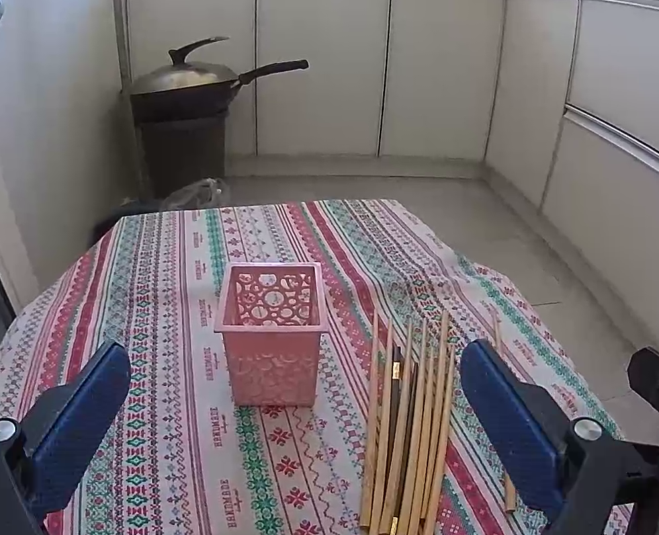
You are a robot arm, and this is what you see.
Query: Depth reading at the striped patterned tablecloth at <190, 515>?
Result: 240 millimeters
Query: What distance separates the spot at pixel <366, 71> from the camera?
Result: 1147 millimeters
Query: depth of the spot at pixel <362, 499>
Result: 262 millimeters
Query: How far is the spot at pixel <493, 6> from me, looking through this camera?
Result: 1045 millimeters
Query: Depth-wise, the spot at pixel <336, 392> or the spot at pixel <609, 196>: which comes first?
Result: the spot at pixel <336, 392>
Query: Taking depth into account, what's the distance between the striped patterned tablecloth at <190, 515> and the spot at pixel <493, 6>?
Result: 1438 millimeters
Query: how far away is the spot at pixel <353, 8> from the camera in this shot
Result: 1026 millimeters
